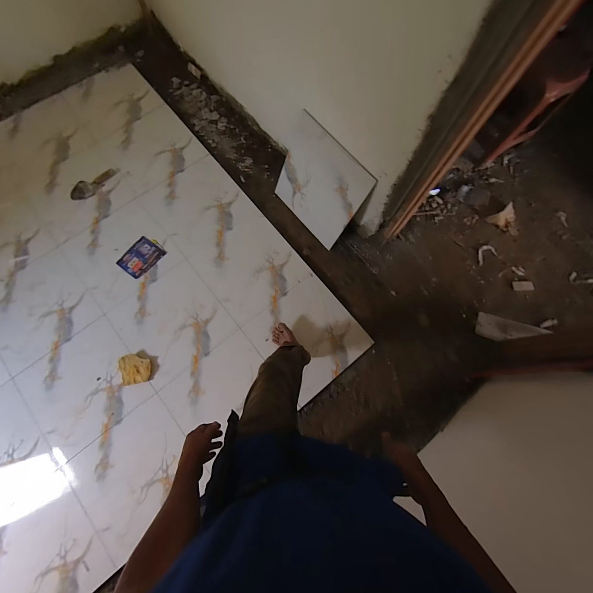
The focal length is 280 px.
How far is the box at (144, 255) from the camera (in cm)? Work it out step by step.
Edge pixels: (125, 272), (156, 242)
Actual size ≈ 23.8 cm
Size in pixels = √((156 − 125)² + (272 − 242)²) = 43 px
Distance = focal length × actual size / size in pixels = 280 × 23.8 / 43 = 155.0 cm
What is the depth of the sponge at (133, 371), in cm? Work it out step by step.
Edge pixels: (118, 369), (152, 369)
Actual size ≈ 16.4 cm
Size in pixels = 152 − 118 = 34 px
Distance = focal length × actual size / size in pixels = 280 × 16.4 / 34 = 135.1 cm
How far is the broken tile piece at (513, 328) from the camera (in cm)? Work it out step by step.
Edge pixels: (478, 312), (552, 332)
Actual size ≈ 41.0 cm
Size in pixels = √((552 − 478)² + (332 − 312)²) = 77 px
Distance = focal length × actual size / size in pixels = 280 × 41.0 / 77 = 149.1 cm
